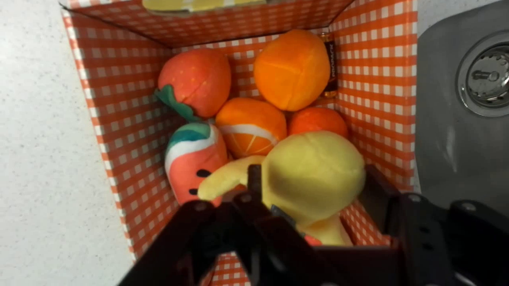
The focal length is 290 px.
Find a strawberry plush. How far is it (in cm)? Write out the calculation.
Pixel: (200, 81)
Edge pixels: (174, 56), (228, 98)
Apparent size = √((228 − 174)² + (98 − 56)²) = 68 px
Real size ≈ 4.6 cm
Distance from the camera = focal length × real size ÷ apparent size = 290 × 4.6 ÷ 68 = 19.6 cm
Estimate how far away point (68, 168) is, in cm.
28.3
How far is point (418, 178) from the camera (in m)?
0.276
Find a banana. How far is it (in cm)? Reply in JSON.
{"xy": [224, 177], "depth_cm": 19.2}
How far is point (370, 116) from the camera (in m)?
0.195
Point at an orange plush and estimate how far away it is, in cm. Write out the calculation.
Pixel: (292, 69)
Edge pixels: (265, 98), (323, 40)
Apparent size = √((323 − 265)² + (98 − 40)²) = 82 px
Real size ≈ 5.8 cm
Distance from the camera = focal length × real size ÷ apparent size = 290 × 5.8 ÷ 82 = 20.5 cm
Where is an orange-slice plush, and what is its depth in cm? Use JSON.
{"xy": [252, 122], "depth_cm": 20.7}
